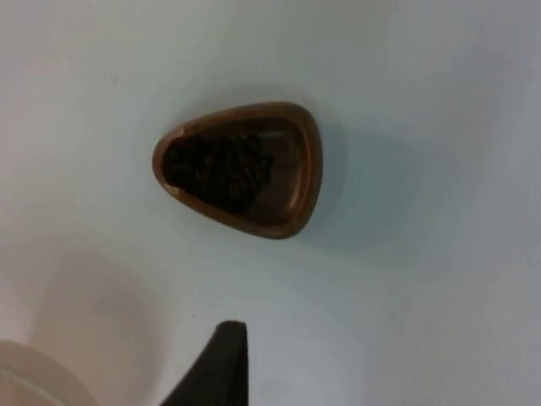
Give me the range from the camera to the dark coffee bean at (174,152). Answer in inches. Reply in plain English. In camera coordinates, the dark coffee bean at (174,152) has a depth of 11.4 inches.
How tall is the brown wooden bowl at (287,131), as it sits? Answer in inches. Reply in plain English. As it sits, the brown wooden bowl at (287,131) is 1.1 inches tall.
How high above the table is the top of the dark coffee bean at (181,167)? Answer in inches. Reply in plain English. The top of the dark coffee bean at (181,167) is 0.6 inches above the table.
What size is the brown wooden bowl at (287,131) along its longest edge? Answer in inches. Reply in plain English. The maximum extent of the brown wooden bowl at (287,131) is roughly 3.7 inches.
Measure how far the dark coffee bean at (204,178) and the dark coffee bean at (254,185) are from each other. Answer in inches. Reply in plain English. The real-world distance between the dark coffee bean at (204,178) and the dark coffee bean at (254,185) is approximately 1.1 inches.
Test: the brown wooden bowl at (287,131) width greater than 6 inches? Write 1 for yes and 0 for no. 0
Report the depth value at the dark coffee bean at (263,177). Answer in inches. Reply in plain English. The image puts the dark coffee bean at (263,177) at a depth of 11.7 inches.
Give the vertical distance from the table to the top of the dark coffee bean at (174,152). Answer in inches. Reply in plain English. The top of the dark coffee bean at (174,152) is 0.7 inches above the table.
